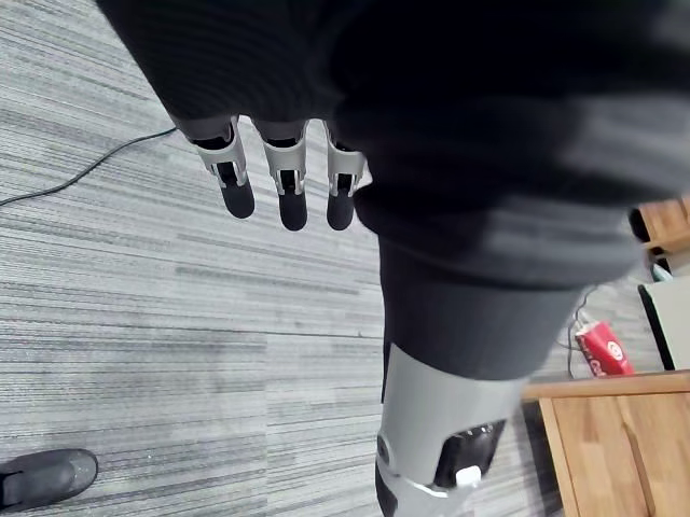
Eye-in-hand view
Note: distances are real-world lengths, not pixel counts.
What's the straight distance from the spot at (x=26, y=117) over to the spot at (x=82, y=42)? 20.8 cm
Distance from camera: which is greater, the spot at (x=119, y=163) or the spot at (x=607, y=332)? the spot at (x=607, y=332)
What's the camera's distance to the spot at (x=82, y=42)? 63.9 cm
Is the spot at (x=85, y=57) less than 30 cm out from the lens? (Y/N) N
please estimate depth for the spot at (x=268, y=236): 72.0 cm
